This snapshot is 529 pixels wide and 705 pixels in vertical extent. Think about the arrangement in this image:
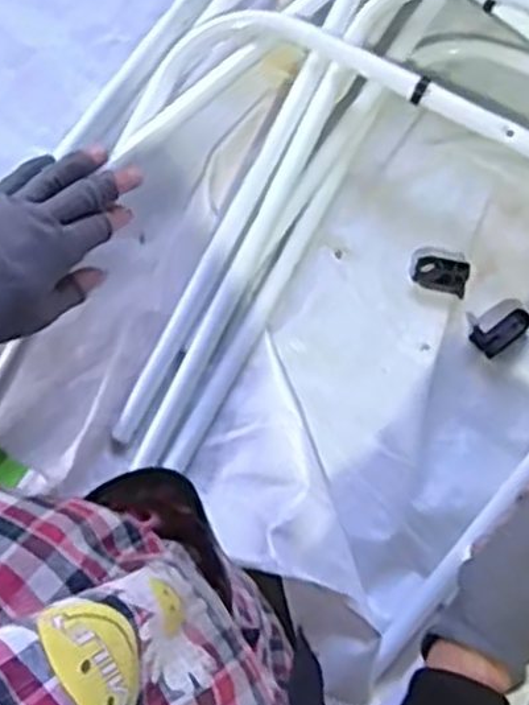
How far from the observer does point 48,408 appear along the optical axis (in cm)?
66.4

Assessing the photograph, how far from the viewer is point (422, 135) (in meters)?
0.72

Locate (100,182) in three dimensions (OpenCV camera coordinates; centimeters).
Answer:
(-11.0, -11.2, 60.6)

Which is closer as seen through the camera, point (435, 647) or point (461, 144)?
point (435, 647)

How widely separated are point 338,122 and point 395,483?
0.27 metres

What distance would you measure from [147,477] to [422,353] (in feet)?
0.94

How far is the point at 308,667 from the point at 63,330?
1.056ft

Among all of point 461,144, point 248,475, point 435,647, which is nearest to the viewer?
point 435,647

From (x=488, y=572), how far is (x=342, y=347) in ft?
0.84

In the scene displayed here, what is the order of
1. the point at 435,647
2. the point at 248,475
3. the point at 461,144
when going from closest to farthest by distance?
the point at 435,647
the point at 248,475
the point at 461,144

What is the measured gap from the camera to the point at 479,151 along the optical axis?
0.72m

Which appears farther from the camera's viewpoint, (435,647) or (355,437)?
(355,437)

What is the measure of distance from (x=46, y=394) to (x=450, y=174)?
354 mm

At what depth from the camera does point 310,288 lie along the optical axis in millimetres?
690

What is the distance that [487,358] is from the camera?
693 millimetres

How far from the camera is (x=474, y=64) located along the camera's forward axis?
2.375 feet

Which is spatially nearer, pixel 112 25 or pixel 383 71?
pixel 383 71

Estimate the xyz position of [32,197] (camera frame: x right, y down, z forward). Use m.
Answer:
(-0.151, -0.099, 0.585)

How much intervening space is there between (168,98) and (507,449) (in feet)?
1.17

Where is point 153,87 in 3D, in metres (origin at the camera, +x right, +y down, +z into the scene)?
(-0.080, -0.188, 0.655)

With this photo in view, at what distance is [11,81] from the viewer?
2.370 feet

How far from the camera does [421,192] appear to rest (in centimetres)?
71.3

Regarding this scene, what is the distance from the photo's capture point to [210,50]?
2.163 ft
